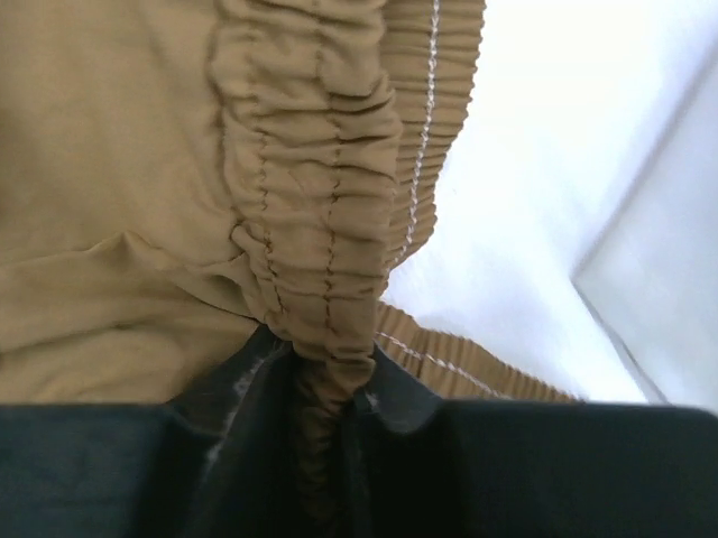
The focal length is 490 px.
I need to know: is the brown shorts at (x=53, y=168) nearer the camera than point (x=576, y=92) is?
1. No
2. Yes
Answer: 2
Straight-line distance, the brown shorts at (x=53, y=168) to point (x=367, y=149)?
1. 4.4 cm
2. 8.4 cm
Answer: 2
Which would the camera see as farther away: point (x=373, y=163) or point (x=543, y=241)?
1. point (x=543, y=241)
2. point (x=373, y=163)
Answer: 1
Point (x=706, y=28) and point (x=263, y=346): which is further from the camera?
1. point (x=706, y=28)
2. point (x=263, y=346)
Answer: 1
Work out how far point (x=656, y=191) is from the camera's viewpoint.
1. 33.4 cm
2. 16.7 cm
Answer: 2
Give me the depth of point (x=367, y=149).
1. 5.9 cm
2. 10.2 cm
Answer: 2
